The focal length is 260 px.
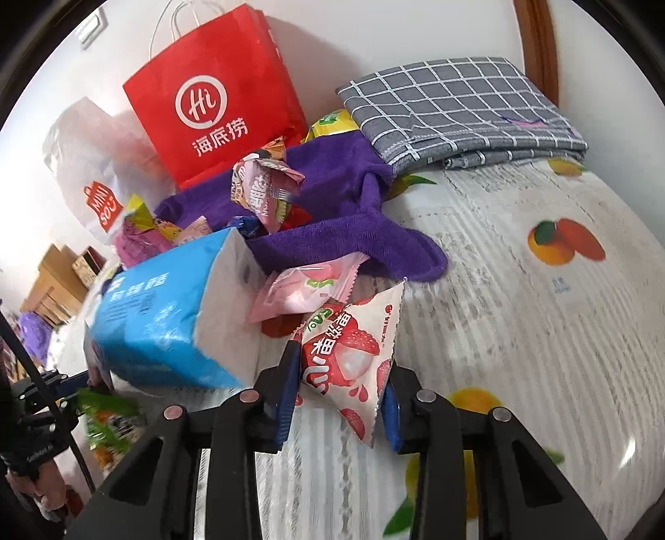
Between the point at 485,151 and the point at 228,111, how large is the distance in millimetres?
325

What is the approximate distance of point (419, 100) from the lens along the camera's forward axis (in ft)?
0.90

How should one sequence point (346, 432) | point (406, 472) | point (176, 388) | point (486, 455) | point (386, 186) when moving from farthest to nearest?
point (386, 186) → point (176, 388) → point (346, 432) → point (406, 472) → point (486, 455)

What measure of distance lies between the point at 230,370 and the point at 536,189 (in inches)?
11.61

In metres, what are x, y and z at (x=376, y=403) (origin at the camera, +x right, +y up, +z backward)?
(0.014, -0.044, -0.087)

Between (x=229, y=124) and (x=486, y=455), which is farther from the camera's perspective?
(x=229, y=124)

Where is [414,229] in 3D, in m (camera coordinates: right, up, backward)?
(0.054, 0.038, -0.175)

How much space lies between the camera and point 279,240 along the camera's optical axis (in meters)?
0.17

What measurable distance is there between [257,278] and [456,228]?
0.496 ft

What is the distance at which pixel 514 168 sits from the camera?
214 mm

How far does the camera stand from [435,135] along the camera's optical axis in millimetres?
223

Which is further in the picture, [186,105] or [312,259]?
[186,105]

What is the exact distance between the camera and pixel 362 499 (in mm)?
83

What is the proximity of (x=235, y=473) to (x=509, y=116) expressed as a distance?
1.387 feet

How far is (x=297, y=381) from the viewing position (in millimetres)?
103

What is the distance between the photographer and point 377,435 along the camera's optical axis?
4.09 inches

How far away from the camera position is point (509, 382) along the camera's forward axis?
0.10 m

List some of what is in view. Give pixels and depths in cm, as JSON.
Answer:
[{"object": "lychee snack packet", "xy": [353, 353], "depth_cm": 10.1}, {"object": "pale pink packet", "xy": [308, 287], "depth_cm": 14.2}]
